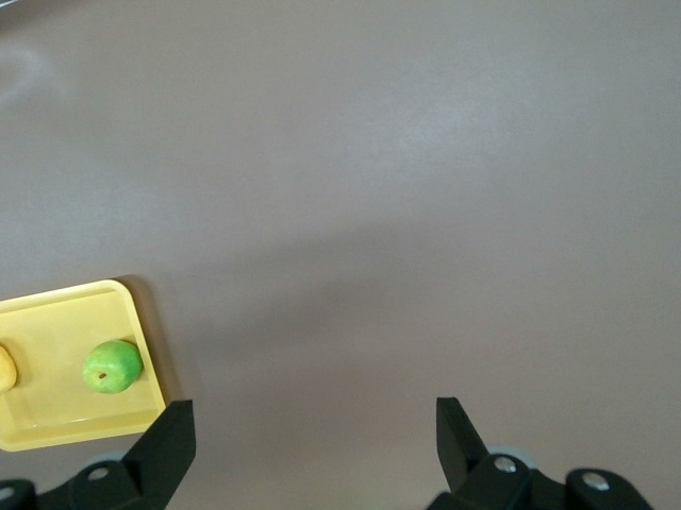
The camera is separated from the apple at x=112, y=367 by 614 mm.
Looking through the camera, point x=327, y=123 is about 593 mm away.
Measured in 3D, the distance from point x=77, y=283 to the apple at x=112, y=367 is 166 mm.
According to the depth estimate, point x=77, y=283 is 676 mm from the camera.
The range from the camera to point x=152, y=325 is 678 mm.
